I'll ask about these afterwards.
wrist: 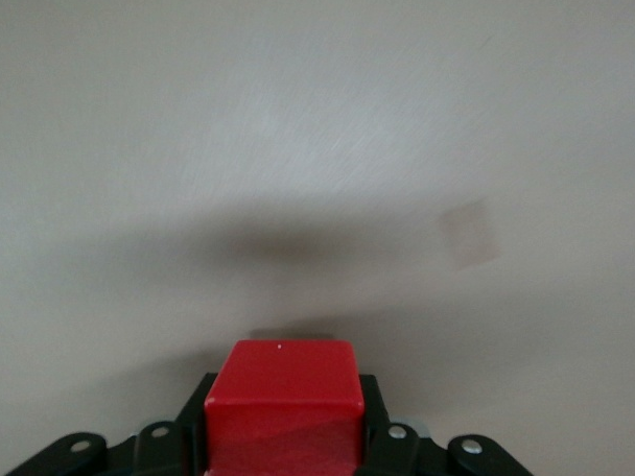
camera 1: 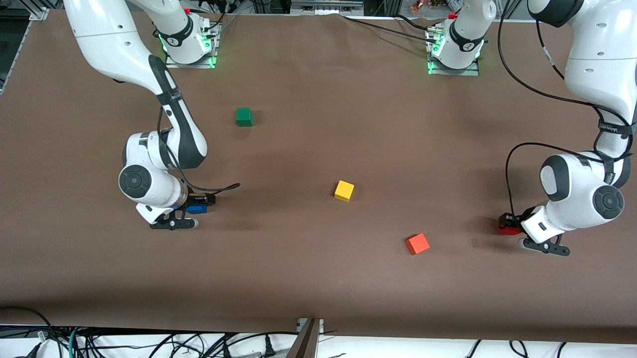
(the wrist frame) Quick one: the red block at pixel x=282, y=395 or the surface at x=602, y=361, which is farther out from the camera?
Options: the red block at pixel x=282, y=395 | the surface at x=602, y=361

the surface at x=602, y=361

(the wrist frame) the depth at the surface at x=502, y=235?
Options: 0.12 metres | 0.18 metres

0.18 metres

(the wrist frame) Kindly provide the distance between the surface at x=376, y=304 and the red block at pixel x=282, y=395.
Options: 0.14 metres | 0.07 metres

0.07 metres

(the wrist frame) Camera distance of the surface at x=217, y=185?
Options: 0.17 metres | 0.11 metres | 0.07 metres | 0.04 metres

0.17 metres

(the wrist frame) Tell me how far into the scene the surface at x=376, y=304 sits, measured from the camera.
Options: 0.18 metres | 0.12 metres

0.18 metres

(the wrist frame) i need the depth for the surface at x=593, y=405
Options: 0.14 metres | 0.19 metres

0.19 metres

